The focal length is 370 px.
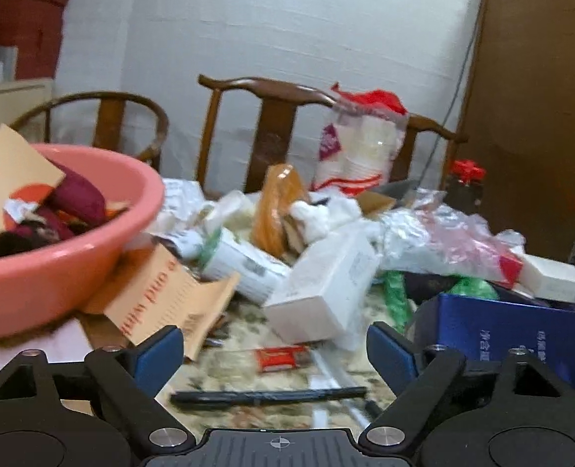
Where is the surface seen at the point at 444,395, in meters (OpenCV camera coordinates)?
(0.036, 0.037, 0.074)

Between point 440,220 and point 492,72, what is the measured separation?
1.152 meters

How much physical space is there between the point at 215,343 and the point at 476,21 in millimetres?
1646

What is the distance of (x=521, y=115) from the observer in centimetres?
101.2

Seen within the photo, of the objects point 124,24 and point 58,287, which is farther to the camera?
point 124,24

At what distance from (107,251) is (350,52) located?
4.351 ft

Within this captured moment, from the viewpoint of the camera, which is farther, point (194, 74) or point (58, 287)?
point (194, 74)

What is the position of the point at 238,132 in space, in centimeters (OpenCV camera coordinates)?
(-19.0, -39.4, 139.8)

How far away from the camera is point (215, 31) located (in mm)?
1252

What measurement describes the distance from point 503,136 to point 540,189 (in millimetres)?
310

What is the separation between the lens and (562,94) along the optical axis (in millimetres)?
790

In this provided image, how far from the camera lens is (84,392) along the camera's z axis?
0.256ft

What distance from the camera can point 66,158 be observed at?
1.347 feet

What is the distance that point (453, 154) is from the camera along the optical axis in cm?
124.2

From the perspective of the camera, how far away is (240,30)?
4.092 feet

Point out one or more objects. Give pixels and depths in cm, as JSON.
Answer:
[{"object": "brown cabinet", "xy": [559, 78], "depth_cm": 79.7}, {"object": "pink basin", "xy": [14, 281], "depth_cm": 17.6}, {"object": "small red packet", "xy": [282, 356], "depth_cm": 29.0}, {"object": "black pen", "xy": [266, 397], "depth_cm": 24.2}]

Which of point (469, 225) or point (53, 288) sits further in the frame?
point (469, 225)

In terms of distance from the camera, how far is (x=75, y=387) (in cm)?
7.7
